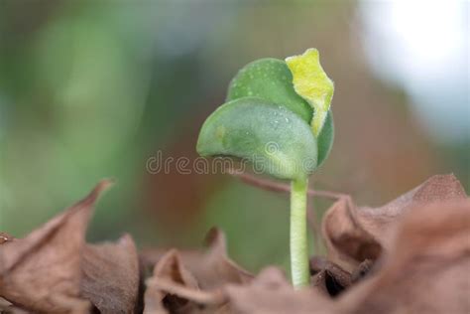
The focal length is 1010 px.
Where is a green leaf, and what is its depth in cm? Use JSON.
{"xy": [261, 137], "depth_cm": 21.7}
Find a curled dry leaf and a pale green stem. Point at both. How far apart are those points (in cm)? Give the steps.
Curled dry leaf: pixel (377, 223), depth ~ 22.7 cm
Pale green stem: pixel (298, 234), depth ~ 22.0 cm
Gap in the image plane ~ 1.8 cm
Depth gap = 22.7 - 22.0 = 0.7 cm
Distance = sqrt(gap in the image plane**2 + depth gap**2) = sqrt(1.8**2 + 0.7**2) = 1.9 cm
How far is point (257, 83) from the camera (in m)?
0.223
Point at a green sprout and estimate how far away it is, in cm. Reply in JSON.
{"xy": [279, 132], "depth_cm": 21.6}
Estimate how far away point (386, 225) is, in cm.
22.5
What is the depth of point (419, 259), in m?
0.178
